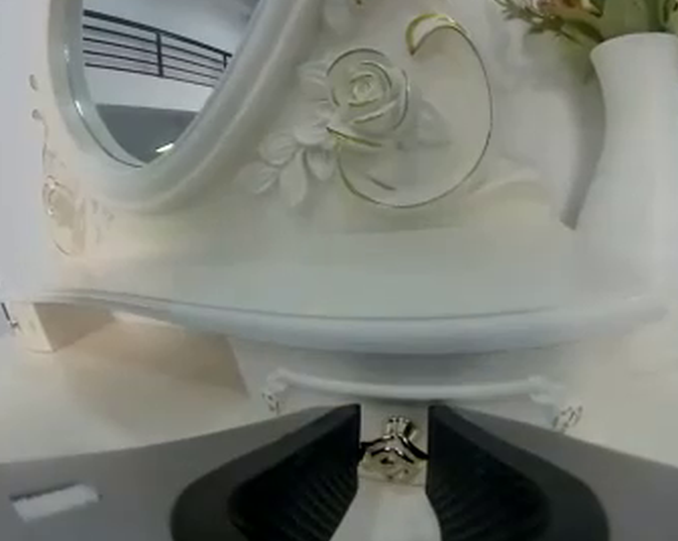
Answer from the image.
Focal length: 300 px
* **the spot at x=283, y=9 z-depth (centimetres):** 19.5
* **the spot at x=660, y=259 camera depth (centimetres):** 12.1
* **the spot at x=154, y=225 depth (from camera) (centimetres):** 34.0
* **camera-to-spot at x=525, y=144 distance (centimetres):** 17.9
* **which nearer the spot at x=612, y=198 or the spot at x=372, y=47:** spot at x=612, y=198
